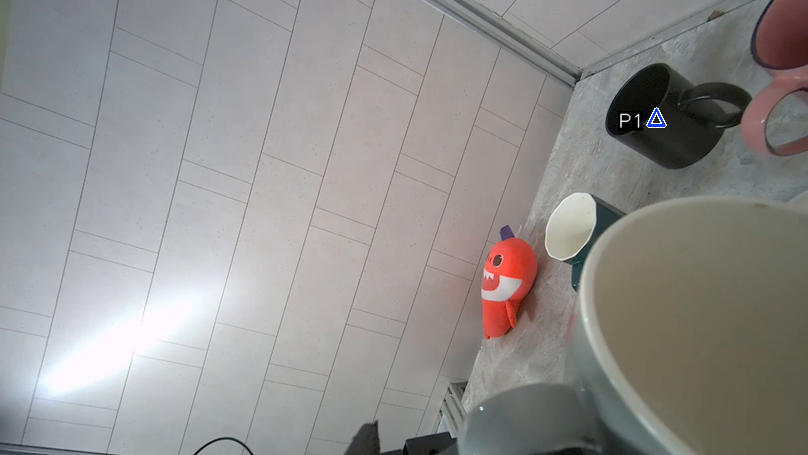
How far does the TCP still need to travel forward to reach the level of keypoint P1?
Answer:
0.317 metres
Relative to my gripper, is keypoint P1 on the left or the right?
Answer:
right
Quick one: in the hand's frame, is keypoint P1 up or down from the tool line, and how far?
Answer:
up by 0.059 metres
